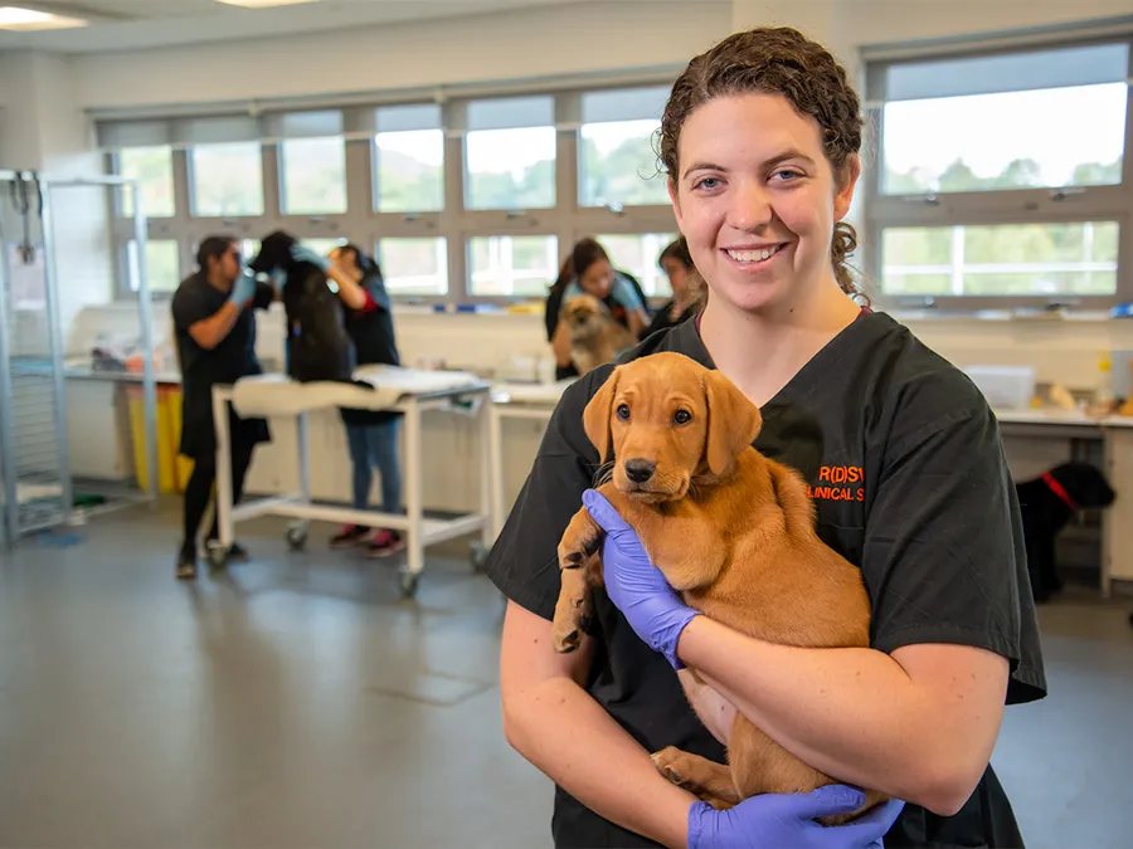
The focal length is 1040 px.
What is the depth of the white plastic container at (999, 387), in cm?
473.4
